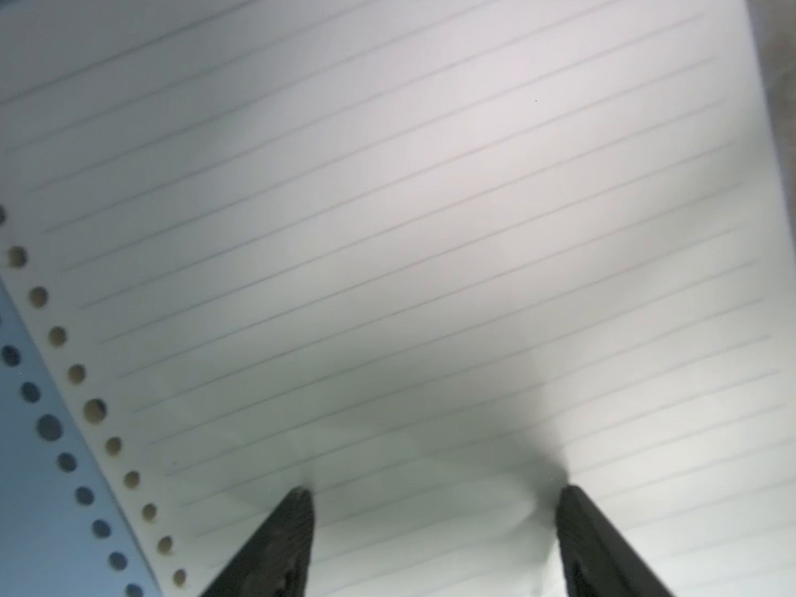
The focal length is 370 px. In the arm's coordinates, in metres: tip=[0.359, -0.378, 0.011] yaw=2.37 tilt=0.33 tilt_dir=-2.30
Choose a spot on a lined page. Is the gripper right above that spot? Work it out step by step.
Lined page: pixel (393, 202)
Spot straight below the gripper: (436, 493)
Offset right in the image ≈ -0.010 m
Offset up in the image ≈ 0.070 m
Image right, in the arm's axes = (cos(yaw), sin(yaw)) = (cos(2.37), sin(2.37)) = (-0.717, 0.697)
Image up, in the arm's axes = (-sin(yaw), cos(yaw)) = (-0.697, -0.717)
Move = offset right × image right + offset up × image up = -0.010 × (-0.717, 0.697) + 0.070 × (-0.697, -0.717) = (-0.042, -0.057) m
Goal = tip + move = (0.359, -0.378) + (-0.042, -0.057) = (0.317, -0.435) m
Length of the move = √((-0.042)² + (-0.057)²) = 0.071 m
Lined up (within 0.02 m)? 0.071 ≥ 0.02, so no
